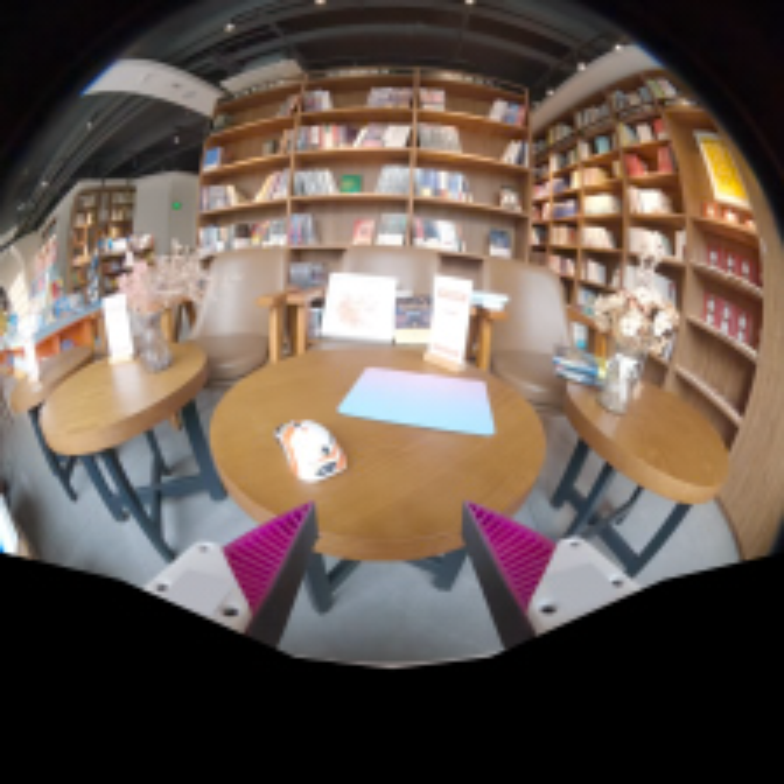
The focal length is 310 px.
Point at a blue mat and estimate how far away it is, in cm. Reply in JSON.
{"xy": [418, 404], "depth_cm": 54.8}
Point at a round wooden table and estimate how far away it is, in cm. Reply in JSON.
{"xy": [379, 474], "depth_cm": 38.1}
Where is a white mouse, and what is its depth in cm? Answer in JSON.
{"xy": [313, 449], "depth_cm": 36.1}
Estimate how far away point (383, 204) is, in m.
2.021
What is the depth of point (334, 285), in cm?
120.5
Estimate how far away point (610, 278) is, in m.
2.291
